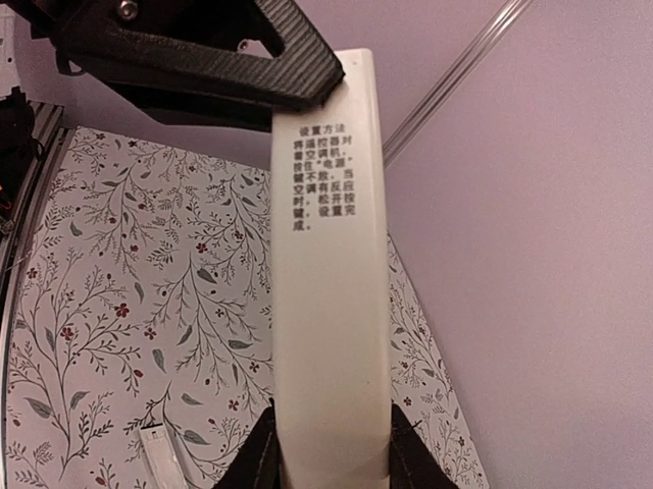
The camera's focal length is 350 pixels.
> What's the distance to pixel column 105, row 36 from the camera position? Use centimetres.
Roughly 7.2 cm.
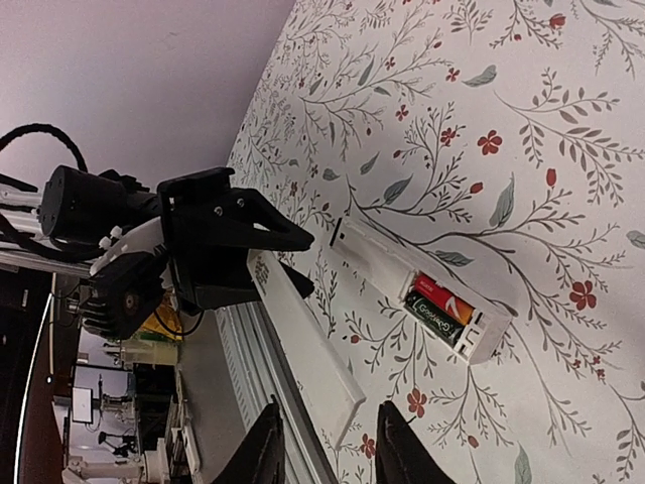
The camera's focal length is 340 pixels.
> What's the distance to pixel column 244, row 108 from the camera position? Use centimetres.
Roughly 70.1 cm.
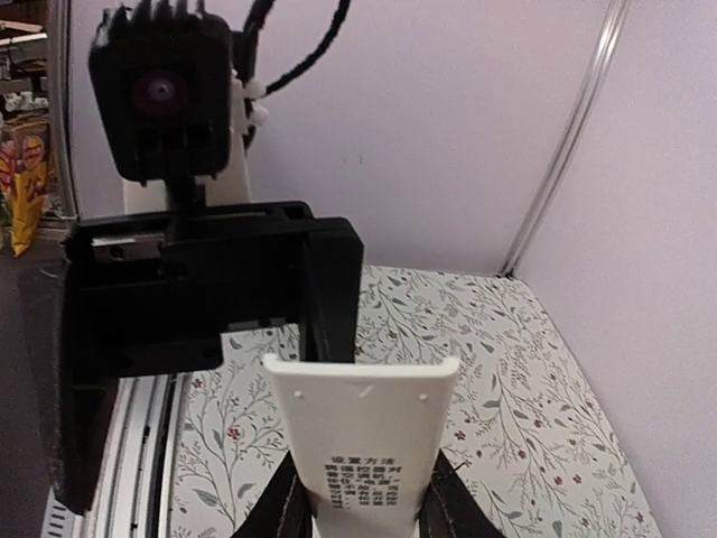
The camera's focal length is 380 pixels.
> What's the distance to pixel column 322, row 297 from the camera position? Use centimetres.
Roughly 12.2 cm.
